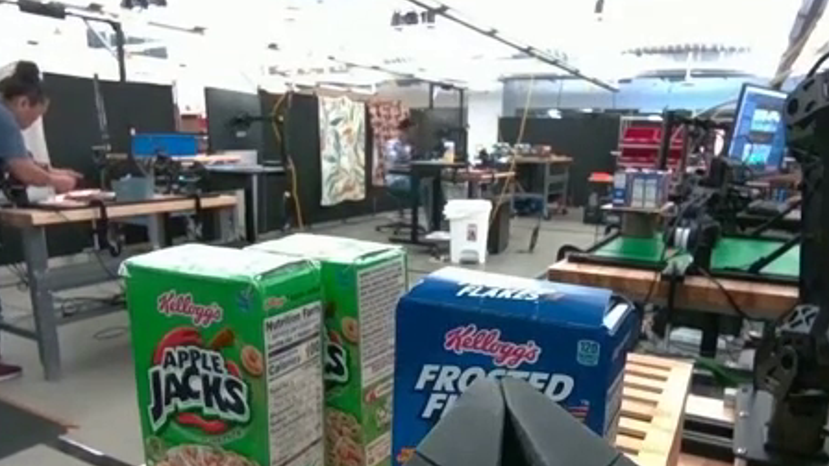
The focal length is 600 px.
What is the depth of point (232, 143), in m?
4.809
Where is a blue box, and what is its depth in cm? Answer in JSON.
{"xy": [489, 324], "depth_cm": 19.6}
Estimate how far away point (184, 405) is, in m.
0.258
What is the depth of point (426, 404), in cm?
20.7
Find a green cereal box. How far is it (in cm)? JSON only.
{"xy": [226, 304], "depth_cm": 23.6}
